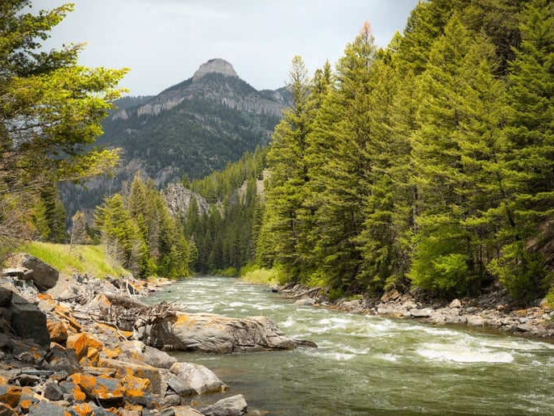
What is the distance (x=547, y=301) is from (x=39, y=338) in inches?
734

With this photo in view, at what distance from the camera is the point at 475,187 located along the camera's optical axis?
21629mm

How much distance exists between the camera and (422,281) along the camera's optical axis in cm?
2307

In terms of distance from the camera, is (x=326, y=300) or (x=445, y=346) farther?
(x=326, y=300)

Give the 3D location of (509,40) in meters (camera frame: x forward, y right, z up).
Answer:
(32.39, 18.13, 13.03)

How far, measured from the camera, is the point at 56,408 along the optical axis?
5.67m

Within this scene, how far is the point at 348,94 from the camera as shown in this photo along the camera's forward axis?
33221mm

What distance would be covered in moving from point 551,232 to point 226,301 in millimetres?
19903

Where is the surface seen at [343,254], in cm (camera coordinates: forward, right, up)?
(2952, 473, -329)

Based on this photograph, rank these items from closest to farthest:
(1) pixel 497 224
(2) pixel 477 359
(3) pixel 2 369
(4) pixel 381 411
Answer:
(3) pixel 2 369
(4) pixel 381 411
(2) pixel 477 359
(1) pixel 497 224

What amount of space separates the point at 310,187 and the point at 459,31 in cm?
1559

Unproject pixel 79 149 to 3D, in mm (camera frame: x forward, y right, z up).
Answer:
(9902, -4771, 1421)

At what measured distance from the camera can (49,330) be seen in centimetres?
867

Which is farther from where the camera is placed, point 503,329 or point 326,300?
point 326,300

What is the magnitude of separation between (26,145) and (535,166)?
20722 millimetres

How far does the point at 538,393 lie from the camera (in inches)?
356

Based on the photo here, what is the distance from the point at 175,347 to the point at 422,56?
1302 inches

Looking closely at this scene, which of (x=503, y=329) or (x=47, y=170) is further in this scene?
(x=503, y=329)

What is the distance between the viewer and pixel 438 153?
2390 cm

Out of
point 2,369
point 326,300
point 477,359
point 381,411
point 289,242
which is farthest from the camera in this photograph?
point 289,242

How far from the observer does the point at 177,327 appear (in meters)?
14.0

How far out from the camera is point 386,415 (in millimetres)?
7898

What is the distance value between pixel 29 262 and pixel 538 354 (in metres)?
18.1
